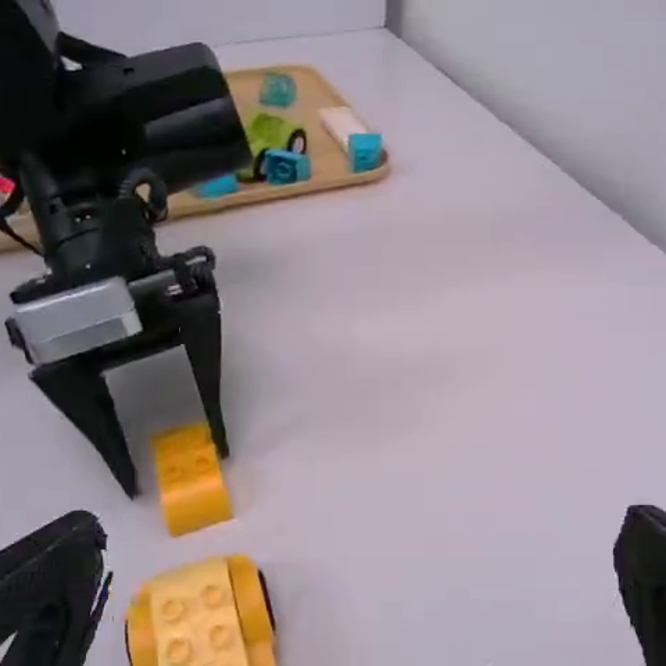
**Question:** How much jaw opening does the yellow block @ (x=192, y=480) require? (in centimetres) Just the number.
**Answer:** 3.1

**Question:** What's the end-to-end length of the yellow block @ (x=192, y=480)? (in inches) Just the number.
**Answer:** 2.1

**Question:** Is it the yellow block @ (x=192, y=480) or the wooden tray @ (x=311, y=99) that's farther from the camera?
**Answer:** wooden tray

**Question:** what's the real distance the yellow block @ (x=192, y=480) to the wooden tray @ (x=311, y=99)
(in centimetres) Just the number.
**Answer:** 49.9

